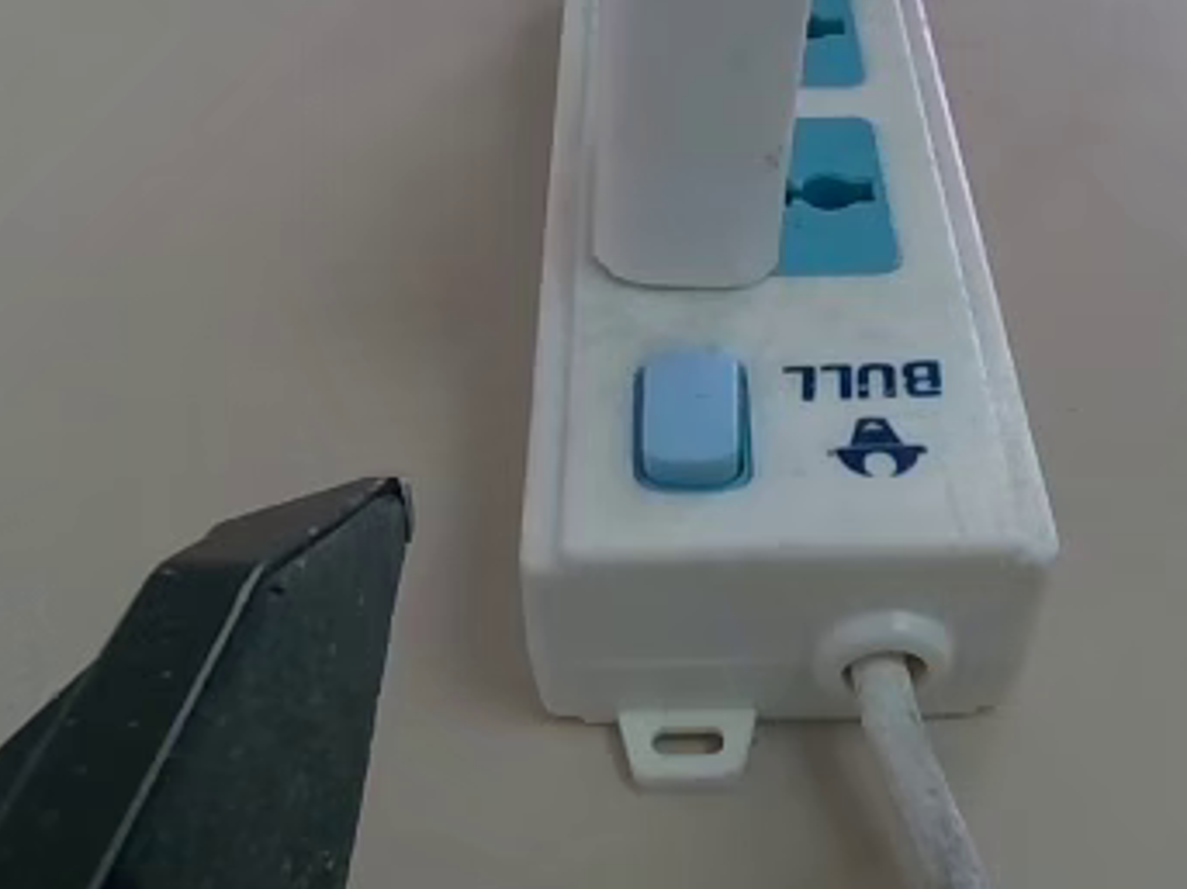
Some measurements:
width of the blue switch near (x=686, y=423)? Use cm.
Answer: 1.3 centimetres
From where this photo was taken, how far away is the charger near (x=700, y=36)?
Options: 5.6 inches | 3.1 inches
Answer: 5.6 inches
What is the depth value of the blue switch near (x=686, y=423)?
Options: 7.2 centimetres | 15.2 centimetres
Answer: 15.2 centimetres
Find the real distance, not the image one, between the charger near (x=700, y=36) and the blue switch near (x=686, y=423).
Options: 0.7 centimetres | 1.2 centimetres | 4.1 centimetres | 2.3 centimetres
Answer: 4.1 centimetres
